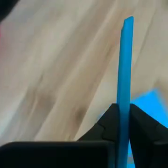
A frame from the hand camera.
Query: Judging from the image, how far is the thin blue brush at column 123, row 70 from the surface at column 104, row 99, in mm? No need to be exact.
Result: 134 mm
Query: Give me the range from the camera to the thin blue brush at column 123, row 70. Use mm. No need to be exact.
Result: 92 mm
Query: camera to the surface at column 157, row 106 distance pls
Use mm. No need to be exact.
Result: 215 mm
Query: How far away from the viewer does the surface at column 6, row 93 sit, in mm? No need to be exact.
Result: 204 mm
